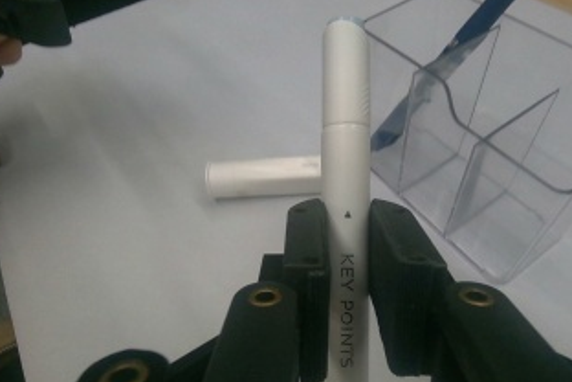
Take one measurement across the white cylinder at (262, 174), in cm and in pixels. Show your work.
Real span: about 2.3 cm
Endpoints: (262, 160), (264, 195)
Span in pixels = sqrt((264 - 262)^2 + (195 - 160)^2) = 35 px
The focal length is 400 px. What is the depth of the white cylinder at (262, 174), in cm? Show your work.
Distance from the camera = focal length * real span / span in pixels = 400 * 2.3 / 35 = 26.3 cm
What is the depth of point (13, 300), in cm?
24.4
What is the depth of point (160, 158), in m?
0.305
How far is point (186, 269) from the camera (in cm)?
24.7
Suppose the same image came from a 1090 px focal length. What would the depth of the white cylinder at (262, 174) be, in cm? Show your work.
Distance from the camera = focal length * real span / span in pixels = 1090 * 2.3 / 35 = 71.6 cm
